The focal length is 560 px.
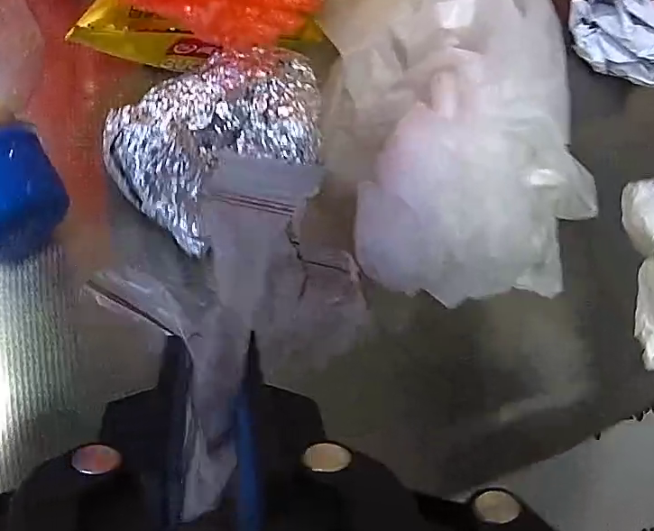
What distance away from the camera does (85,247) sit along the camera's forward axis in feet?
0.432

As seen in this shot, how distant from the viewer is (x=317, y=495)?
7.5 cm

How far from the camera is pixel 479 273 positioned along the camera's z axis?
0.128 metres

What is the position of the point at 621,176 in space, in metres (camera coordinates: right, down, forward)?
(0.137, -0.036, 0.227)

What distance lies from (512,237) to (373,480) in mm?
71

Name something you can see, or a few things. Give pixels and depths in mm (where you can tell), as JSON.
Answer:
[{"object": "foil ball", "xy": [212, 138], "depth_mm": 123}, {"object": "clear zip bag", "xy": [266, 264]}, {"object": "white plastic bag", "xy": [465, 138], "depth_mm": 119}]

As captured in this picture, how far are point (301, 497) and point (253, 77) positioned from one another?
0.093 metres

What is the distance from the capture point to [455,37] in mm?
127

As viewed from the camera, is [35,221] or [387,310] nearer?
[35,221]

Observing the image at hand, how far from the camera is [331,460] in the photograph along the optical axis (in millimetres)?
80

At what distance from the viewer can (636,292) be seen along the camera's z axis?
209 mm

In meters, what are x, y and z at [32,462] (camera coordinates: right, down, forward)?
(-0.067, 0.049, 0.113)

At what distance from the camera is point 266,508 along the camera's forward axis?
0.072 m

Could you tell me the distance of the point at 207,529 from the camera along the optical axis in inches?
4.91

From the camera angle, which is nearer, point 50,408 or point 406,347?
point 50,408

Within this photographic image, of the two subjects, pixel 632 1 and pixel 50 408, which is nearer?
pixel 50 408

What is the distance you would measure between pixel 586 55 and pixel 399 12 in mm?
140

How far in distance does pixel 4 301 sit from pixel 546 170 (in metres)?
0.136
